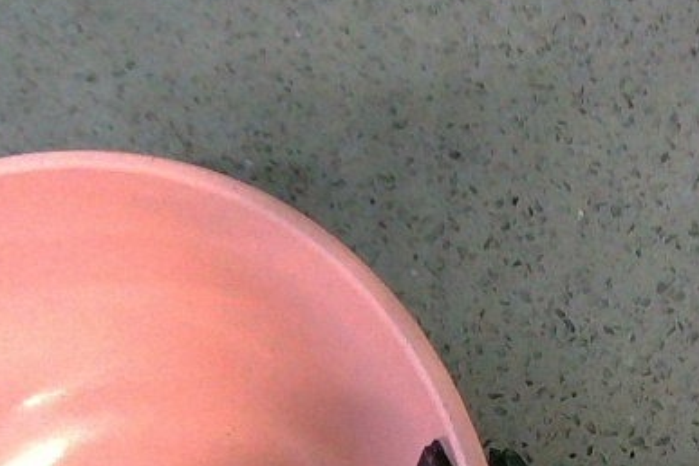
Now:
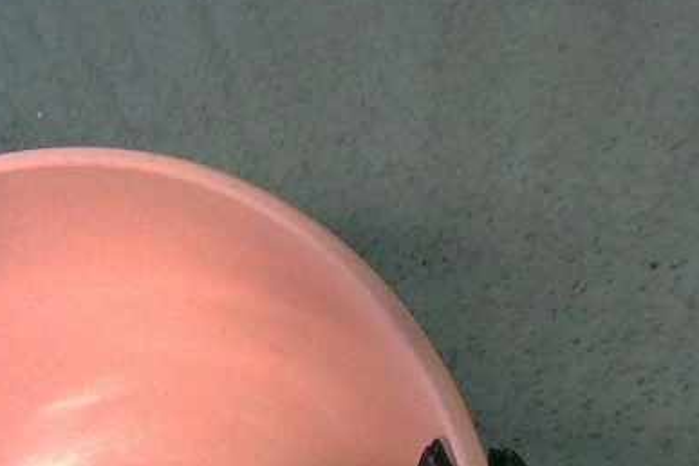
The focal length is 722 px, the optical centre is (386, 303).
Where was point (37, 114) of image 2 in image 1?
out of view
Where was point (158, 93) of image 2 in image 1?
out of view
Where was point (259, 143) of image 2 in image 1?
out of view
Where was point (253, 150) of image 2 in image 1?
out of view
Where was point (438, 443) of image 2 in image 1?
on the gripper
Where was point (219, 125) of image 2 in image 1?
out of view
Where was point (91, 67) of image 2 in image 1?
out of view
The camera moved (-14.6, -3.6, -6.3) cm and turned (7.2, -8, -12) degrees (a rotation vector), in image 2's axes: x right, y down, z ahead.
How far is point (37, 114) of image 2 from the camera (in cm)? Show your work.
In image 1: out of view, so can't triangulate
Estimated depth ~ 36.8 cm
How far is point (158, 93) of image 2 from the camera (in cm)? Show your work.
In image 1: out of view, so can't triangulate
Estimated depth ~ 36.7 cm
